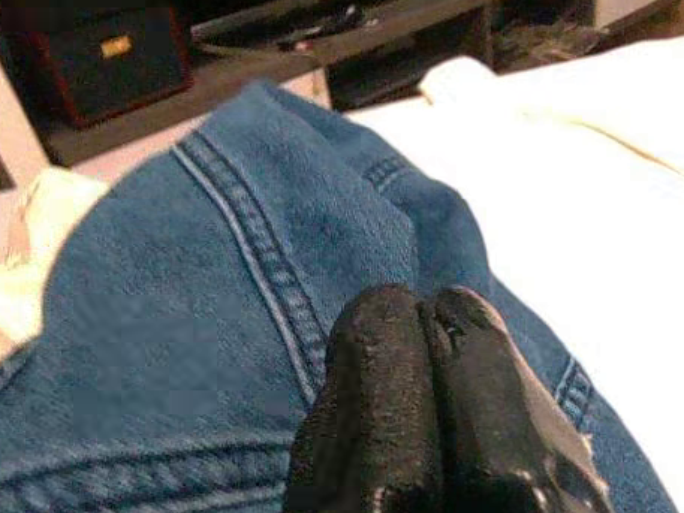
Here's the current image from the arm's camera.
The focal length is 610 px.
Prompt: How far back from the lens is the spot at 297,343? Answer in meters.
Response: 0.116 meters.

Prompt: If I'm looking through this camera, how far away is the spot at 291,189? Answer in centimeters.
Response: 13.4 centimeters.

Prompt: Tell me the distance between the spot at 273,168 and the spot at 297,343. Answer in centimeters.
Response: 4.3 centimeters.

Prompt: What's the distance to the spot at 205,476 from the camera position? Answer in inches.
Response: 4.0 inches.

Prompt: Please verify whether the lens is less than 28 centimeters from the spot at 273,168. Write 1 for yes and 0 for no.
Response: 1

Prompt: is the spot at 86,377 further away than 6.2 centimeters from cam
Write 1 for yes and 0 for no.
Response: 1

